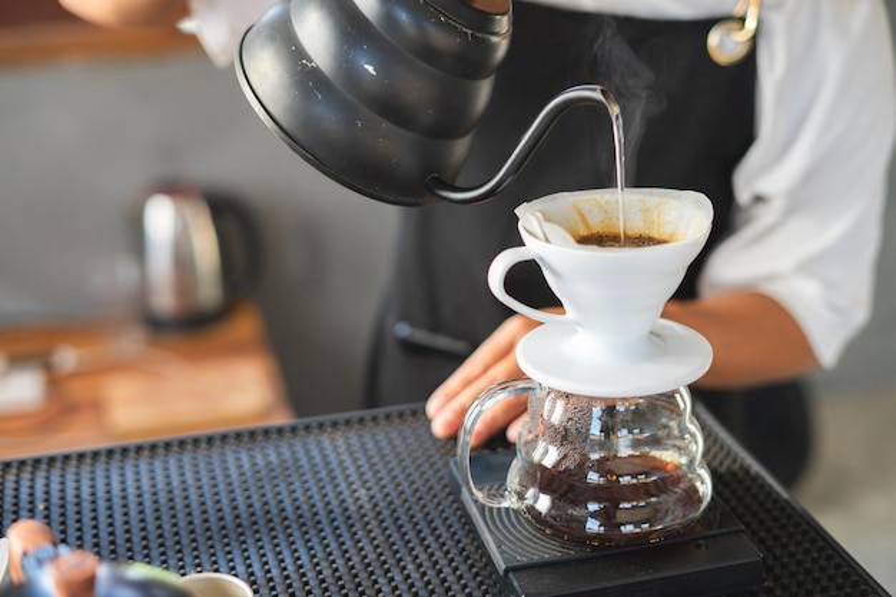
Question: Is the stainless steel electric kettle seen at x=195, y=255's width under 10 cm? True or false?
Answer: false

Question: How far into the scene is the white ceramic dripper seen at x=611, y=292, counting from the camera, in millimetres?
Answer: 1018 mm

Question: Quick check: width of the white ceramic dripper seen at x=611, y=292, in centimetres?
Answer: 13.0 cm

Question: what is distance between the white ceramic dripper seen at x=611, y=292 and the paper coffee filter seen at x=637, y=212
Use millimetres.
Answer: 81 mm

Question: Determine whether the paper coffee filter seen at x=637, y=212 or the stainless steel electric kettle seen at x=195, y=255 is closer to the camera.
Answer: the paper coffee filter

